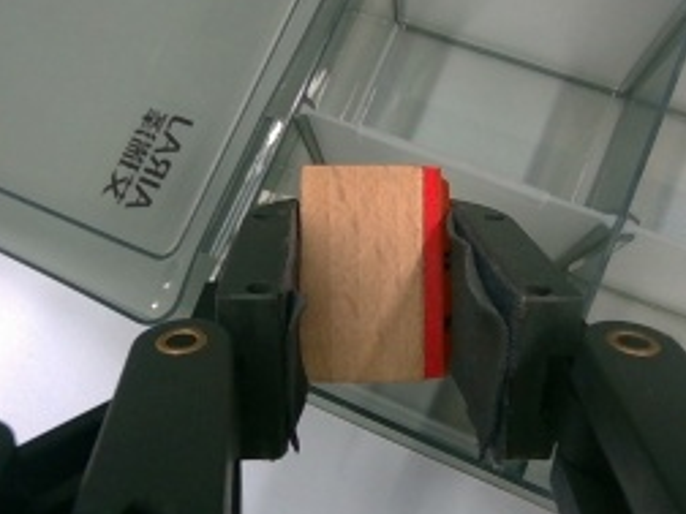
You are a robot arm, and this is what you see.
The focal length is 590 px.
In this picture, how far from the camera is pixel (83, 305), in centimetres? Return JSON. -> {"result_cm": 15.7}
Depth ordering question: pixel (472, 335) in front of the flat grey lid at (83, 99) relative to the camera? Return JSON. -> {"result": true}
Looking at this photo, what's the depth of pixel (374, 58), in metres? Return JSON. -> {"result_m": 0.161}
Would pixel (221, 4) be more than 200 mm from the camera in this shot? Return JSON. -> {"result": false}
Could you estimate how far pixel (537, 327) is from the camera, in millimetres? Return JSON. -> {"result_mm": 63}
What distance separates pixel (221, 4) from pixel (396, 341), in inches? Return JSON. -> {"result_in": 4.7}
